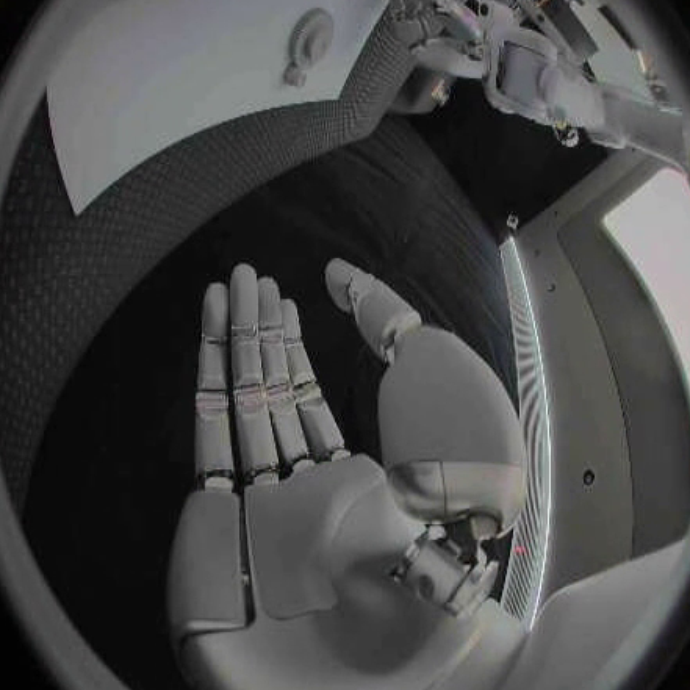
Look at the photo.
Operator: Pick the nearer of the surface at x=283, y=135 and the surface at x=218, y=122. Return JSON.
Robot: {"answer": "surface at x=218, y=122"}
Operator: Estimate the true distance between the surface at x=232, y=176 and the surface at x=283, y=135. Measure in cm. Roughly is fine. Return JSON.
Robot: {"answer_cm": 10}
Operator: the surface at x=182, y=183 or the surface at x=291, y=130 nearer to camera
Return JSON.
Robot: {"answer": "surface at x=182, y=183"}
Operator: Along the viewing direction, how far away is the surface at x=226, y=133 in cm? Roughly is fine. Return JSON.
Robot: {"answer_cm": 16}
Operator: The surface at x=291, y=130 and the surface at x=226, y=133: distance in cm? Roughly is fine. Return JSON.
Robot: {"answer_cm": 14}
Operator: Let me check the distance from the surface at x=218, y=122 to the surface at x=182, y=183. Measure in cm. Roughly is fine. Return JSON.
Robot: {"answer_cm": 6}
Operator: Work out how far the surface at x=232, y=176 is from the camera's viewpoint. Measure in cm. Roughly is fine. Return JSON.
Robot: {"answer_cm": 21}
